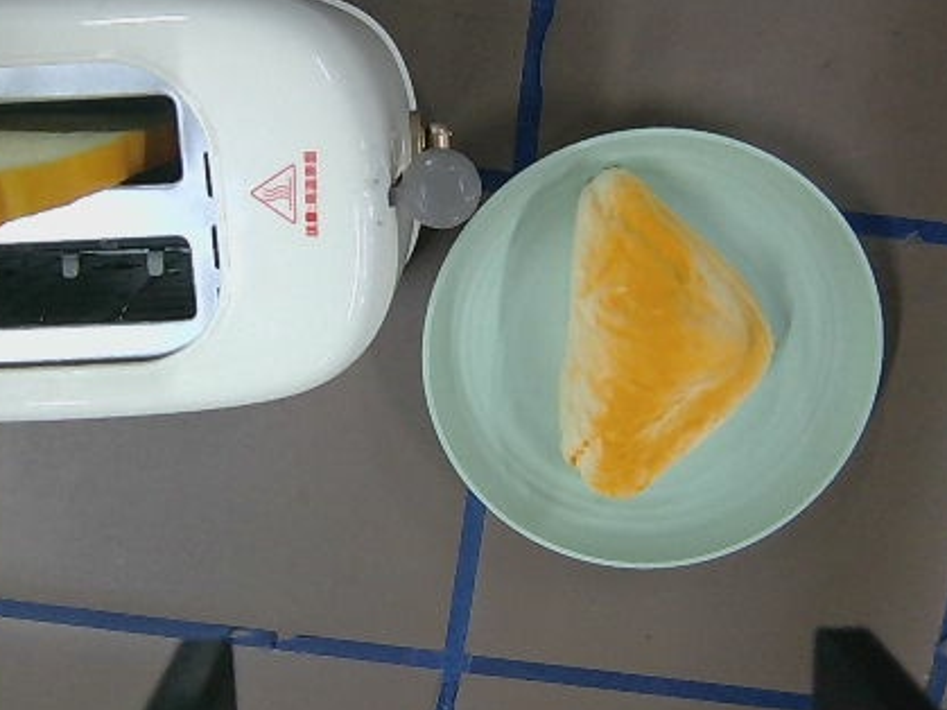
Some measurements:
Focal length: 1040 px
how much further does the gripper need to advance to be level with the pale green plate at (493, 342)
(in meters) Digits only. 0.31
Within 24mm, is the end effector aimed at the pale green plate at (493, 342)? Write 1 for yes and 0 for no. 1
